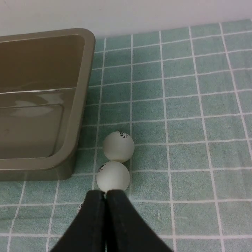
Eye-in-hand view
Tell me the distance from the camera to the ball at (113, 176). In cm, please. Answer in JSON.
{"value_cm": 36.7}
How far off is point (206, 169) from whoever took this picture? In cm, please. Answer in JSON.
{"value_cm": 39.3}
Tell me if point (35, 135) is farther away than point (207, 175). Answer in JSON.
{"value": true}
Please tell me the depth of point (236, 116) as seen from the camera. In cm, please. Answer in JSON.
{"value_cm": 43.2}
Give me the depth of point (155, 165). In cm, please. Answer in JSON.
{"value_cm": 40.5}
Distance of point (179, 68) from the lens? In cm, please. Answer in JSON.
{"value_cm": 50.2}
